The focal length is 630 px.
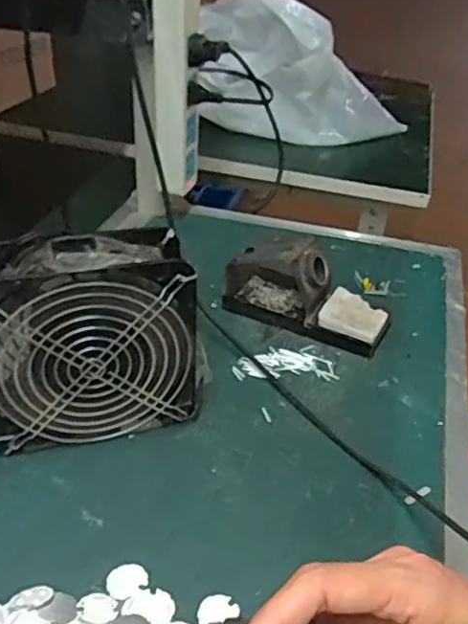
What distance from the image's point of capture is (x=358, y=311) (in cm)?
60.8

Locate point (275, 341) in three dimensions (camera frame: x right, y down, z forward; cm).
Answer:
(4.0, 2.8, 60.3)

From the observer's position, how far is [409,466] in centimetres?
47.6

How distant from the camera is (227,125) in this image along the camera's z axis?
40.68 inches

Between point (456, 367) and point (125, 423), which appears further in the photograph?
point (456, 367)

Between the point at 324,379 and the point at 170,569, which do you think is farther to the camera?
the point at 324,379

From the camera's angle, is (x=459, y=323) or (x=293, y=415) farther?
(x=459, y=323)

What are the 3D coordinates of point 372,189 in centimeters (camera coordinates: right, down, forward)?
(20.3, -17.6, 91.9)

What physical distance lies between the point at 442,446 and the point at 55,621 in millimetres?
312

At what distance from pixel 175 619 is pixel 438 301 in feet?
1.44

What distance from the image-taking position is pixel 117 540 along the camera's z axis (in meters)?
0.41

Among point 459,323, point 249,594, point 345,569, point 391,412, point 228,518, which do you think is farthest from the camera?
point 459,323

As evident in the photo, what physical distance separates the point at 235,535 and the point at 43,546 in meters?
0.13

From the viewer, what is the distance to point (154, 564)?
398mm

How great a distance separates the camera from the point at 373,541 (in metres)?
0.42

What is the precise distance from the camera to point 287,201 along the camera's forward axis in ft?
3.23

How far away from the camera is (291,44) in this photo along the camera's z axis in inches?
37.35

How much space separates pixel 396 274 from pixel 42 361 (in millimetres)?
422

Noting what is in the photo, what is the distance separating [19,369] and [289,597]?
0.27 meters

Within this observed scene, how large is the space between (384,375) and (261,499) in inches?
7.33

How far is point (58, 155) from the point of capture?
36.73 inches

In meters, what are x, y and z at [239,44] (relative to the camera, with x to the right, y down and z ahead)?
(0.011, -0.423, 1.036)

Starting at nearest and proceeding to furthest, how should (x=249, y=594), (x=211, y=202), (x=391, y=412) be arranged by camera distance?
(x=249, y=594), (x=391, y=412), (x=211, y=202)
